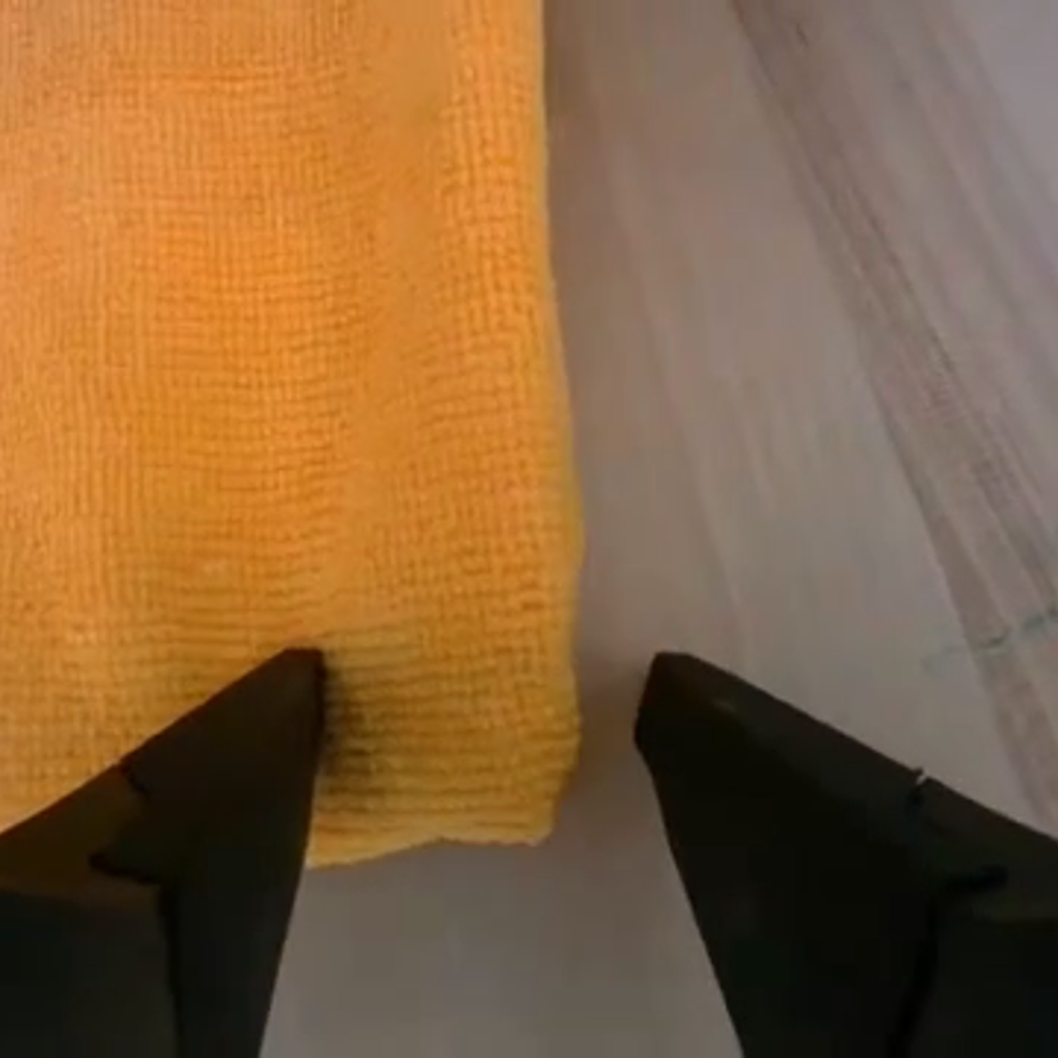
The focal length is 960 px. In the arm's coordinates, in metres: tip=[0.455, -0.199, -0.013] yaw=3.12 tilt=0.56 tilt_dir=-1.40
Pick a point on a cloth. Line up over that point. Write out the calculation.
Cloth: pixel (7, 357)
Going straight down, the gripper lands at: (493, 704)
Offset right in the image: about -0.057 m
Offset up in the image: about 0.041 m
Image right, in the arm's axes = (cos(yaw), sin(yaw)) = (cos(3.12), sin(3.12)) = (-1.000, 0.022)
Image up, in the arm's axes = (-sin(yaw), cos(yaw)) = (-0.022, -1.000)
Move = offset right * image right + offset up * image up = -0.057 * (-1.000, 0.022) + 0.041 * (-0.022, -1.000) = (0.056, -0.042) m
New position = tip + move = (0.455, -0.199) + (0.056, -0.042) = (0.511, -0.241) m
Length of the move = sqrt(0.056^2 + (-0.042)^2) = 0.070 m
Lined up to begin with (within 0.02 m)? 0.070 >= 0.02, so no
